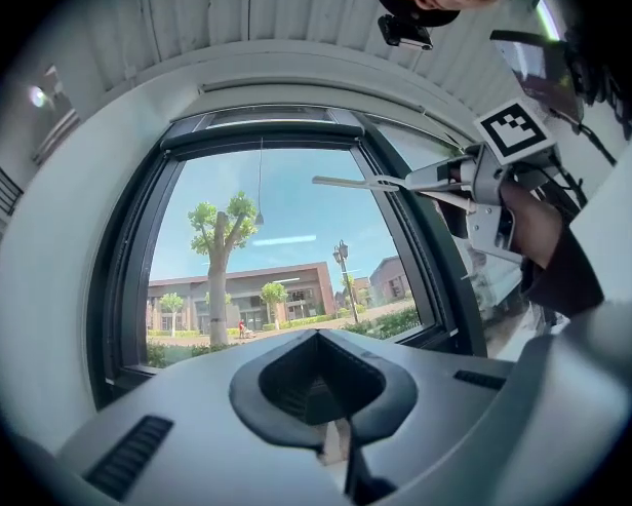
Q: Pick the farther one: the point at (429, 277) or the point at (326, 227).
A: point at (326, 227)
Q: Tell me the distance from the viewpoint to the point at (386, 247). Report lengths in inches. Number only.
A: 18
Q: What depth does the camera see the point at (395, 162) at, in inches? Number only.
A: 18
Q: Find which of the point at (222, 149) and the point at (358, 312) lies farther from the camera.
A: point at (222, 149)
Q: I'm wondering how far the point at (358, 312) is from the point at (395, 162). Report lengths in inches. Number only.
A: 20
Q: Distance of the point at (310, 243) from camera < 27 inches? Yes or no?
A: yes
